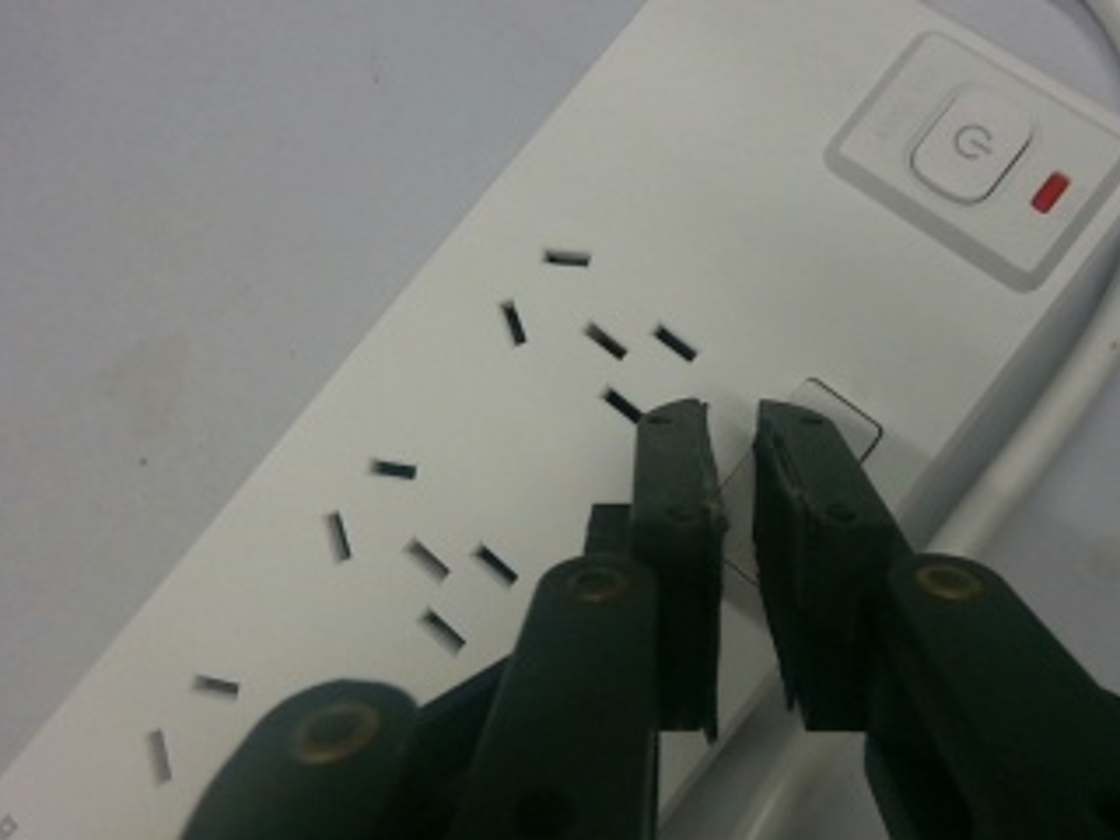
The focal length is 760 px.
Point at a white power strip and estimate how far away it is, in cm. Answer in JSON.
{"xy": [806, 211], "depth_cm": 12.0}
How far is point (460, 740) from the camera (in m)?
0.062
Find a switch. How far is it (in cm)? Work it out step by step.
Pixel: (971, 148)
Endpoints: (939, 187), (1005, 102)
Size in pixels = sqrt((1005 - 939)^2 + (187 - 102)^2) = 108 px
True size ≈ 1.7 cm
Depth = focal length * true size / size in pixels = 760 * 1.7 / 108 = 12.0 cm
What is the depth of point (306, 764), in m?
0.054
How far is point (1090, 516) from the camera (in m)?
0.129
